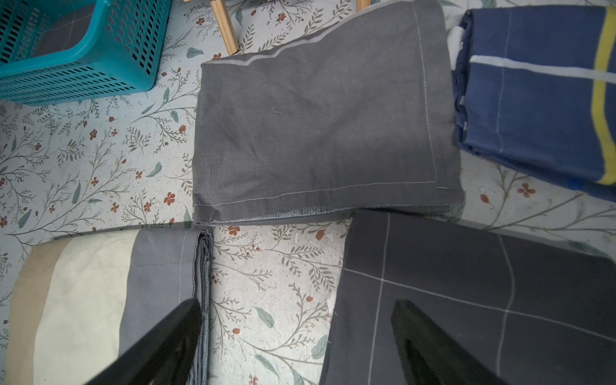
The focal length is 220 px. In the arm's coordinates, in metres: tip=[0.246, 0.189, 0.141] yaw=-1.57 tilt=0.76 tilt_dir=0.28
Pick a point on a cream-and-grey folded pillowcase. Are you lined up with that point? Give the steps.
Cream-and-grey folded pillowcase: pixel (99, 299)
Going straight down, the gripper lands at: (334, 278)
Error right in the image ≈ -0.281 m
Error up in the image ≈ -0.031 m
Image right, in the arm's axes = (cos(yaw), sin(yaw)) = (cos(-1.57), sin(-1.57)) = (0.001, -1.000)
Image up, in the arm's axes = (-sin(yaw), cos(yaw)) = (1.000, 0.001)
Move = error right × image right + error up × image up = -0.281 × (0.001, -1.000) + (-0.031) × (1.000, 0.001) = (-0.031, 0.281) m
New position = tip + move = (0.246, 0.189) + (-0.031, 0.281) = (0.215, 0.470) m
Length of the move = √((-0.031)² + 0.281²) = 0.283 m
Lined up (within 0.02 m)? 0.283 ≥ 0.02, so no
